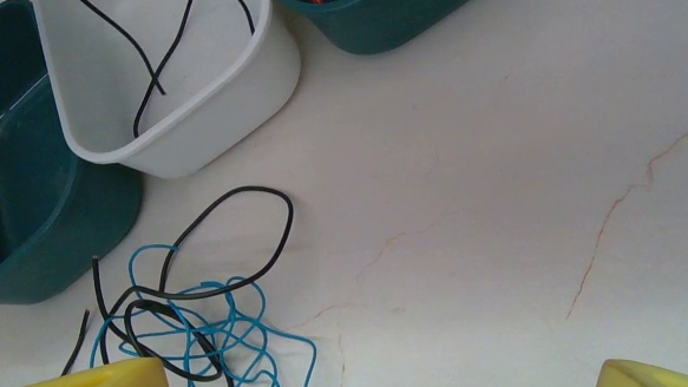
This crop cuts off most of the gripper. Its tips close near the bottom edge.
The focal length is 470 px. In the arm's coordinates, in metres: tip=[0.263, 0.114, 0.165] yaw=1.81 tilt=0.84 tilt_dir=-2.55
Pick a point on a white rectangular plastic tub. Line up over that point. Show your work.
White rectangular plastic tub: at (229, 77)
Where the gripper would land: (491, 373)
Error right in the picture ≈ -0.125 m
Error up in the picture ≈ 0.158 m
Picture right, in the arm's axes = (cos(yaw), sin(yaw)) = (cos(1.81), sin(1.81)) = (-0.237, 0.972)
Picture up, in the arm's axes = (-sin(yaw), cos(yaw)) = (-0.972, -0.237)
Move = error right × picture right + error up × picture up = -0.125 × (-0.237, 0.972) + 0.158 × (-0.972, -0.237) = (-0.124, -0.159) m
New position = tip + move = (0.263, 0.114) + (-0.124, -0.159) = (0.139, -0.045) m
Distance to move = √((-0.124)² + (-0.159)²) = 0.202 m
Lined up before the move (within 0.02 m)? 0.202 ≥ 0.02, so no
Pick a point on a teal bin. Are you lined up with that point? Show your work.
Teal bin: at (69, 207)
Where the gripper would land: (491, 373)
Error right in the picture ≈ -0.245 m
Error up in the picture ≈ 0.097 m
Picture right, in the arm's axes = (cos(yaw), sin(yaw)) = (cos(1.81), sin(1.81)) = (-0.237, 0.972)
Picture up, in the arm's axes = (-sin(yaw), cos(yaw)) = (-0.972, -0.237)
Move = error right × picture right + error up × picture up = -0.245 × (-0.237, 0.972) + 0.097 × (-0.972, -0.237) = (-0.036, -0.261) m
New position = tip + move = (0.263, 0.114) + (-0.036, -0.261) = (0.227, -0.147) m
Distance to move = √((-0.036)² + (-0.261)²) = 0.263 m
Lined up (within 0.02 m)? 0.263 ≥ 0.02, so no
